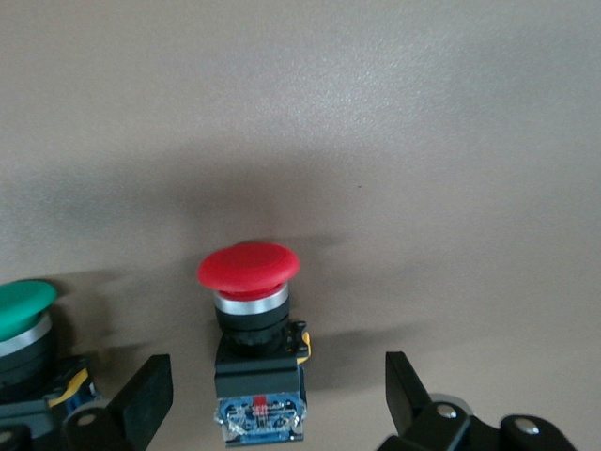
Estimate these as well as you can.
What distance lies between the green button at column 25, row 298 and the tips of the gripper (centimetres)? Tell me briefly.
About 10.7 cm from the green button at column 25, row 298.
What distance lies between the red button at column 247, row 272 and the tips of the gripper (centimetres)? Tell me briefly.
About 5.1 cm from the red button at column 247, row 272.
